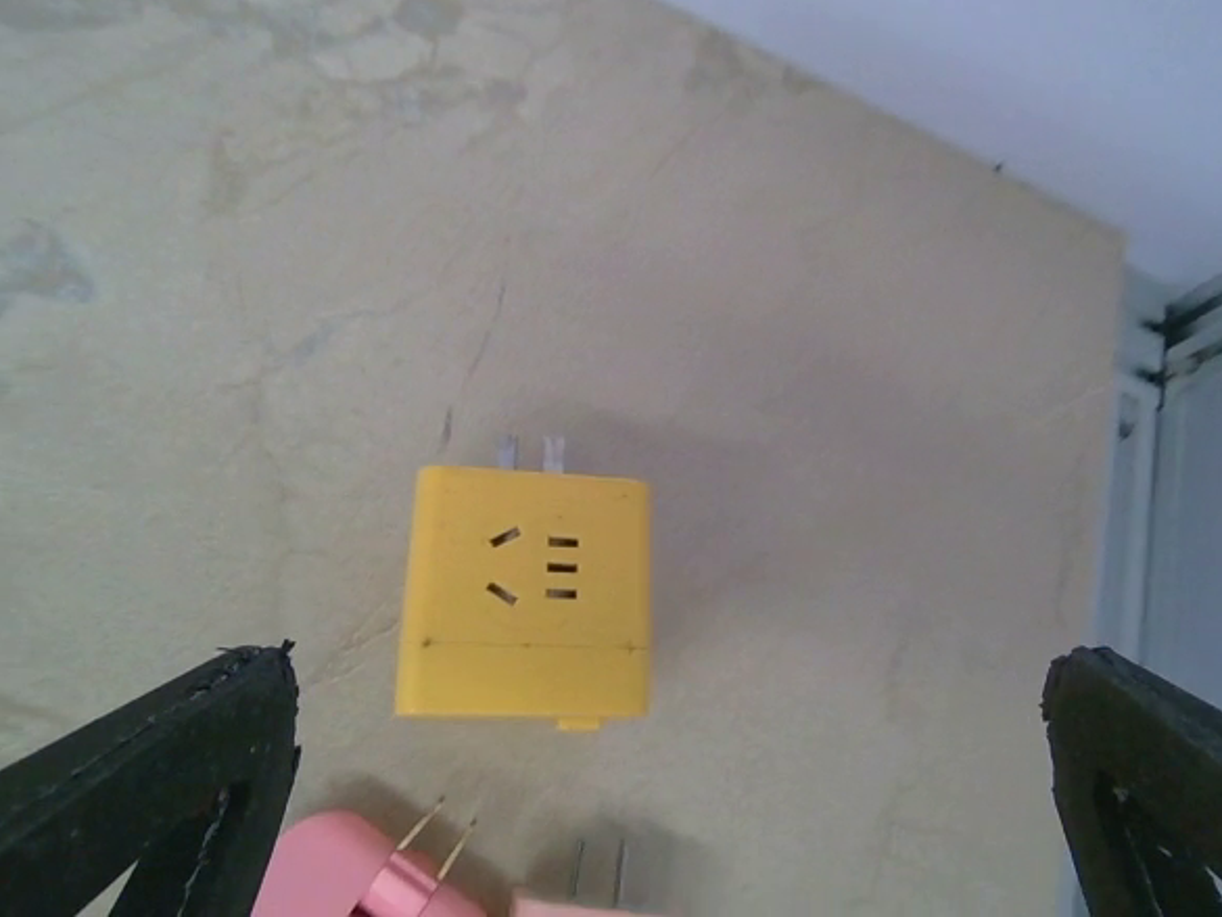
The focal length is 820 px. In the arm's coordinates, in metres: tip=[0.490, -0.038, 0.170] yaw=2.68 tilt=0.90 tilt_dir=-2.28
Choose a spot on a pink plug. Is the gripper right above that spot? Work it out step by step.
Pink plug: pixel (335, 865)
Spot straight below the gripper: (537, 725)
Error right in the picture ≈ -0.042 m
Error up in the picture ≈ -0.032 m
Picture right, in the arm's axes = (cos(yaw), sin(yaw)) = (cos(2.68), sin(2.68)) = (-0.895, 0.445)
Picture up, in the arm's axes = (-sin(yaw), cos(yaw)) = (-0.445, -0.895)
Move = error right × picture right + error up × picture up = -0.042 × (-0.895, 0.445) + (-0.032) × (-0.445, -0.895) = (0.052, 0.010) m
Goal = tip + move = (0.490, -0.038) + (0.052, 0.010) = (0.542, -0.028) m
Length of the move = √(0.052² + 0.010²) = 0.053 m
Lined up (within 0.02 m)? 0.053 ≥ 0.02, so no
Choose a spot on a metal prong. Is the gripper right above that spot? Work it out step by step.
Metal prong: pixel (548, 456)
Spot straight below the gripper: (537, 725)
Error right in the picture ≈ 0.003 m
Error up in the picture ≈ 0.077 m
Picture right, in the arm's axes = (cos(yaw), sin(yaw)) = (cos(2.68), sin(2.68)) = (-0.895, 0.445)
Picture up, in the arm's axes = (-sin(yaw), cos(yaw)) = (-0.445, -0.895)
Move = error right × picture right + error up × picture up = 0.003 × (-0.895, 0.445) + 0.077 × (-0.445, -0.895) = (-0.037, -0.068) m
Goal = tip + move = (0.490, -0.038) + (-0.037, -0.068) = (0.453, -0.106) m
Length of the move = √((-0.037)² + (-0.068)²) = 0.077 m
Lined up (within 0.02 m)? 0.077 ≥ 0.02, so no
